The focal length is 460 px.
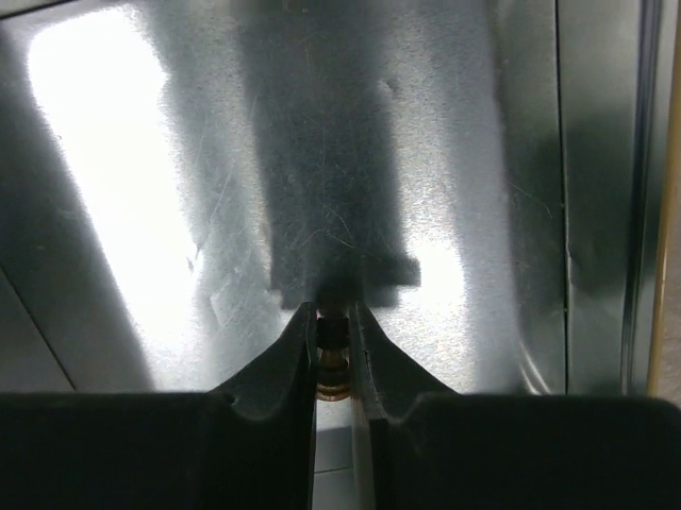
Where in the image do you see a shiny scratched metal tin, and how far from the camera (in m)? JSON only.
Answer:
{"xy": [145, 191], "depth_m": 0.143}

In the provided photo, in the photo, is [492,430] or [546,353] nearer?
[492,430]

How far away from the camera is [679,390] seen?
0.18m

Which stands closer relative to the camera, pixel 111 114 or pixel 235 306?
pixel 111 114

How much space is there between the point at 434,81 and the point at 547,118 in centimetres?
3.5

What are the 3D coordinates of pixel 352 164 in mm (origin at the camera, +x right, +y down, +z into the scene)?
(4, -27, 140)

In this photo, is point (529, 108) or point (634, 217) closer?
point (634, 217)

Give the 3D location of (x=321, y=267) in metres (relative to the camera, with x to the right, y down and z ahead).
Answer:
(-0.006, 0.004, 0.154)

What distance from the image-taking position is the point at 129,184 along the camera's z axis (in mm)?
141

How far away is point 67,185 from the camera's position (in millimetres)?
141

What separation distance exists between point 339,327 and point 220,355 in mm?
53

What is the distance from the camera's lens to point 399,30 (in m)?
0.13

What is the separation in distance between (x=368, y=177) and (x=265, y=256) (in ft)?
0.14

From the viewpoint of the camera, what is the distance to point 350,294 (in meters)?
0.16

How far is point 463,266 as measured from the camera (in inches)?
6.06

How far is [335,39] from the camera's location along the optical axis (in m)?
0.13

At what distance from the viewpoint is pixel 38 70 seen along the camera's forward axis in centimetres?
12.7

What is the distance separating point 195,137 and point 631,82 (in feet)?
0.36
